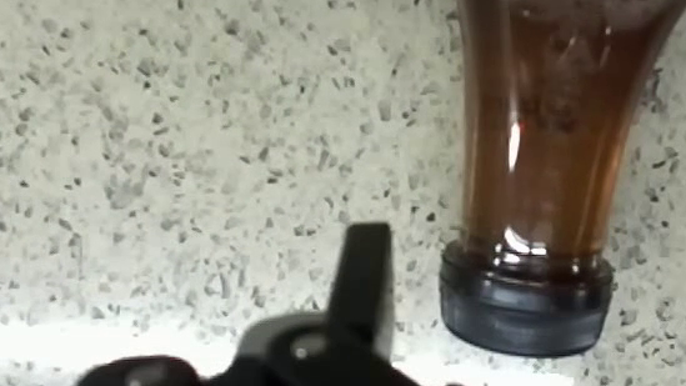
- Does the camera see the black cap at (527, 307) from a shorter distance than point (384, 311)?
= Nope
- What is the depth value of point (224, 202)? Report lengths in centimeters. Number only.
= 25.7
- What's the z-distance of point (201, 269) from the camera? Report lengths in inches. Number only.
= 10.3
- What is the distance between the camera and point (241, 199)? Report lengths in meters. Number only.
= 0.257
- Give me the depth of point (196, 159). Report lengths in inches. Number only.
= 10.1
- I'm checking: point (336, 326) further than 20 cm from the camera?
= Nope
